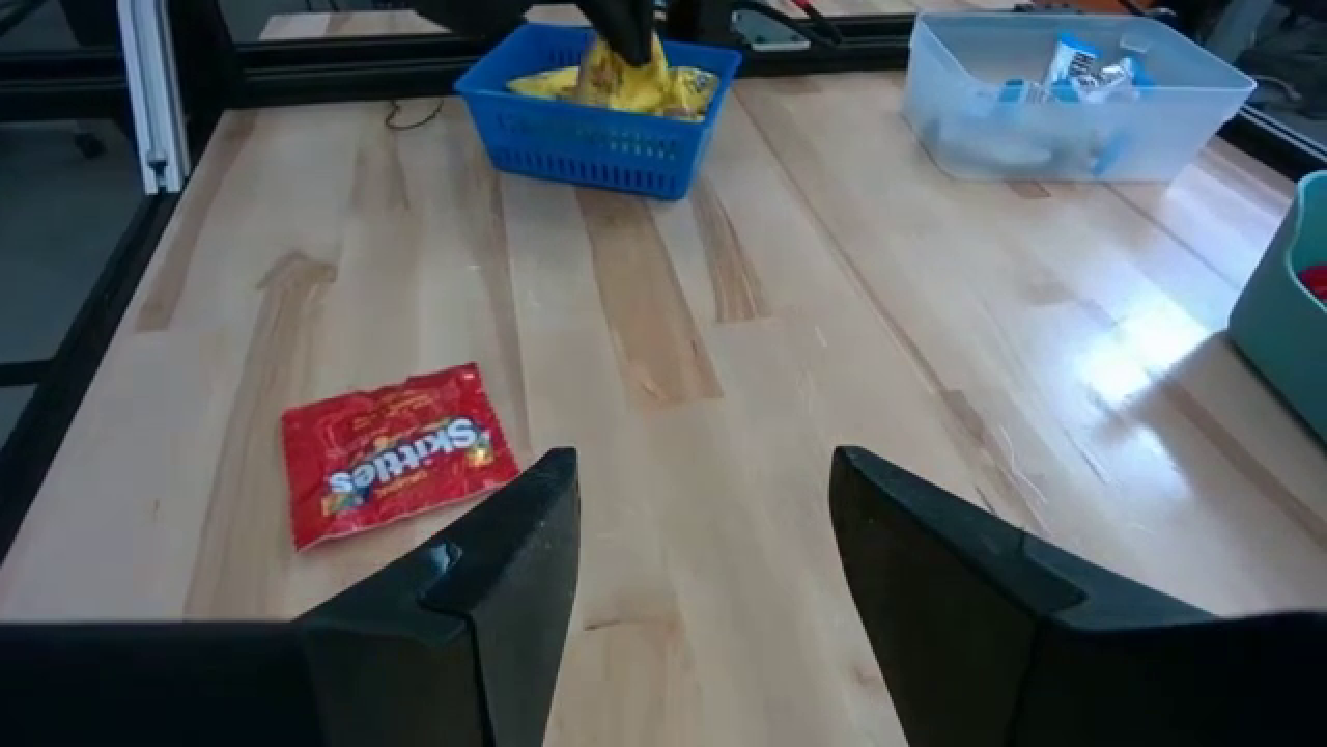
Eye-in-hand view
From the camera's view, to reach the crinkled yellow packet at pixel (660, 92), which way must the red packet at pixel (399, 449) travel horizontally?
right

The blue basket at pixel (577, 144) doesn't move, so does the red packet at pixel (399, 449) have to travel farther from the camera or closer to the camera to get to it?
farther

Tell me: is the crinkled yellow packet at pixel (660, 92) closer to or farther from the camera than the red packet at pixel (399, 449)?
farther

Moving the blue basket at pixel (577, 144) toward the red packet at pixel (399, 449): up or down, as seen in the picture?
down

